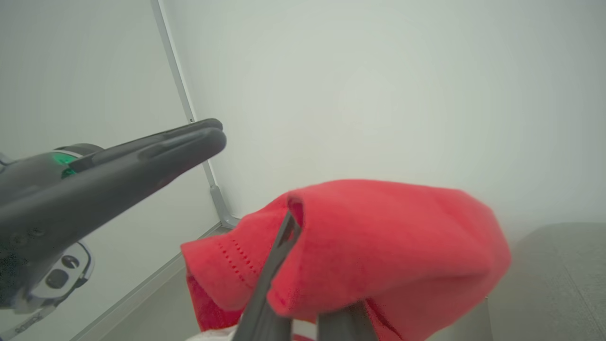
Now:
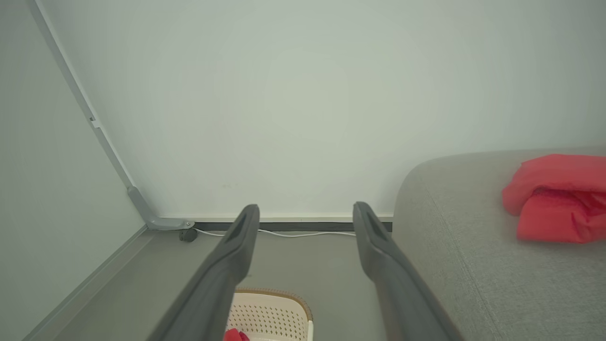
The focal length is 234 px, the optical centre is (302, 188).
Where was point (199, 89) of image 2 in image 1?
[292, 104]
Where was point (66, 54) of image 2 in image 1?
[179, 61]
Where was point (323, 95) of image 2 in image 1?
[428, 123]
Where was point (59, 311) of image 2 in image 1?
[138, 291]
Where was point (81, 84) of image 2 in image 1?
[187, 89]
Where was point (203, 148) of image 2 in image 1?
[285, 161]
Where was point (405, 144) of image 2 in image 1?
[523, 191]
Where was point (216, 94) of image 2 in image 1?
[308, 110]
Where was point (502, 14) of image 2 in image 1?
out of view
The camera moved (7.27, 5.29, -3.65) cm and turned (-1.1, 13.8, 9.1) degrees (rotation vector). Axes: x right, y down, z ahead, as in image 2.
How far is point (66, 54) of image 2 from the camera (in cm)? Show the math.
Match in image 1: (179, 61)
Lens distortion: too large to triangulate
Estimated depth ≈ 67.8 cm
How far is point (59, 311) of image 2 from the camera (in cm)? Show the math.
Match in image 1: (138, 291)
Lens distortion: too large to triangulate
Estimated depth ≈ 65.2 cm
